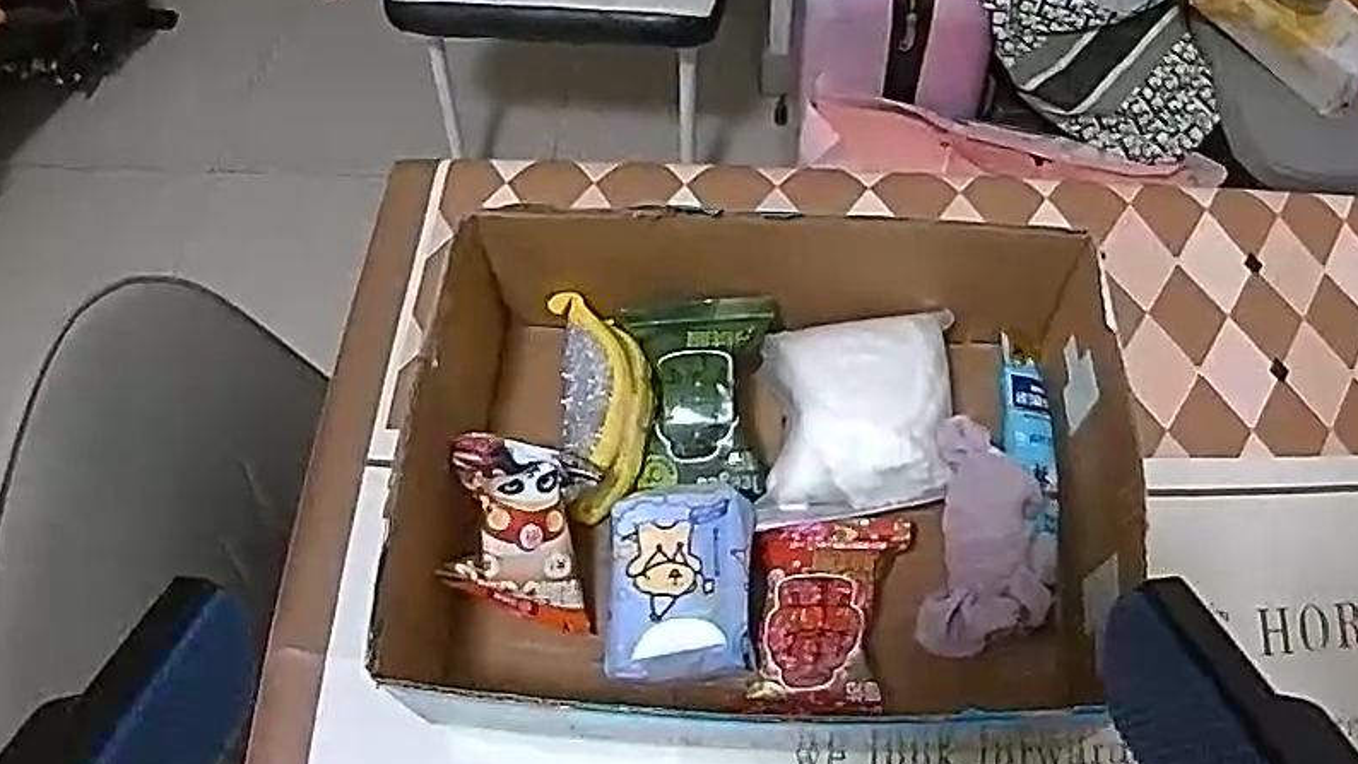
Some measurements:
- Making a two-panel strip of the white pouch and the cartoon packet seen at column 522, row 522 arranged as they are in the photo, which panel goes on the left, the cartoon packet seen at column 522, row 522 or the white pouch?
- The cartoon packet.
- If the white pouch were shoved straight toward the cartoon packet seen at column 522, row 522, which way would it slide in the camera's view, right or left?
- Left.
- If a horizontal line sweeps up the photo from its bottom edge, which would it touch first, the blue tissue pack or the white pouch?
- The blue tissue pack.
